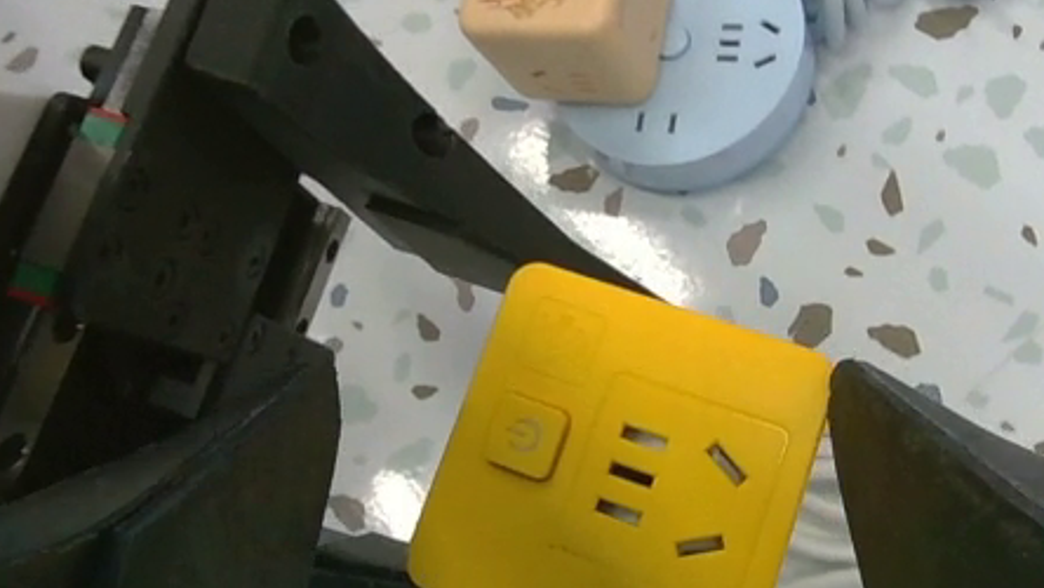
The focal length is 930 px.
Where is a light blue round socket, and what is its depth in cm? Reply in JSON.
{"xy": [725, 107], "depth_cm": 33.7}
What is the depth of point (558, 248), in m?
0.184
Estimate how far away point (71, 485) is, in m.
0.094
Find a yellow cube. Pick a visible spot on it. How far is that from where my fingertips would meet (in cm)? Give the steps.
Where the fingertips would meet: pixel (581, 384), depth ≈ 14.9 cm
Yellow cube: pixel (614, 499), depth ≈ 15.2 cm
Forward = object depth - fingertip depth = 15.2 - 14.9 = 0.3 cm
Right of the fingertips ≈ 0.5 cm
Down from the fingertips ≈ 1.9 cm
Distance = sqrt(forward^2 + right^2 + down^2) = sqrt(0.3^2 + 0.5^2 + 1.9^2) = 2.0 cm
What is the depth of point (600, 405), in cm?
15.6
